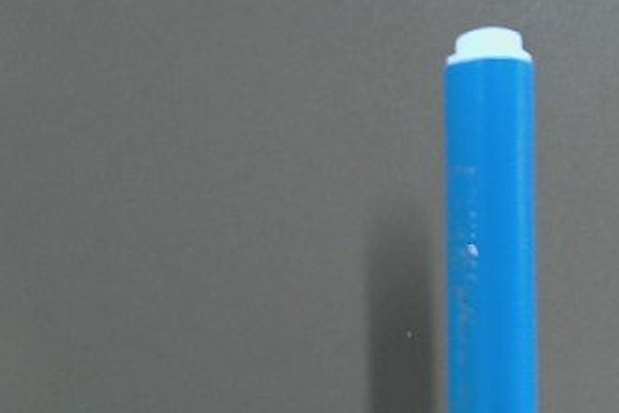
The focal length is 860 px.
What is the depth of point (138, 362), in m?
0.21
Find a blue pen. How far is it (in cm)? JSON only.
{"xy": [490, 69], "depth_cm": 13.7}
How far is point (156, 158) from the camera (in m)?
0.21
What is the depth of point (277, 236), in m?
0.21
